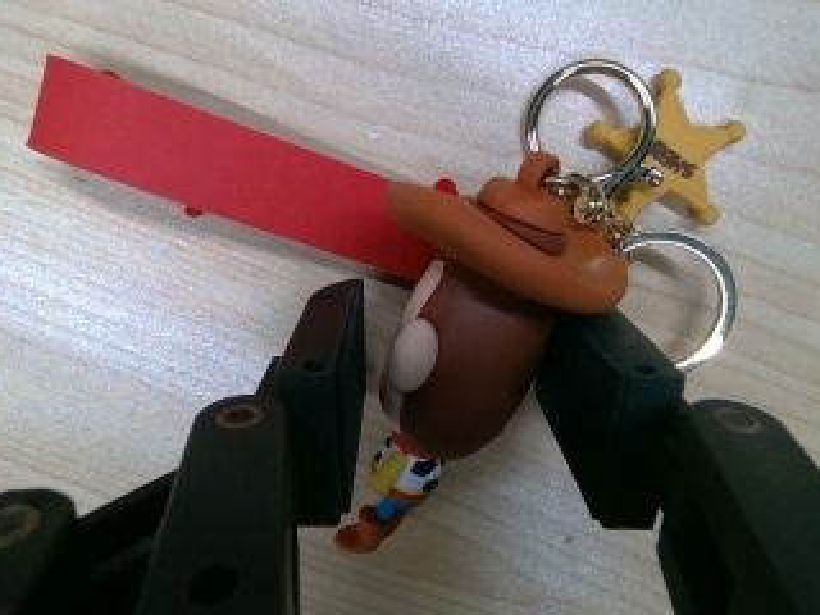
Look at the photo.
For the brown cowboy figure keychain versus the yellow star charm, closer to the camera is the brown cowboy figure keychain.
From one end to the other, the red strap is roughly 6.6 cm.
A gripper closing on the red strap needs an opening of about 1.5 cm.
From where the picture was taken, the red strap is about 9.0 cm away.
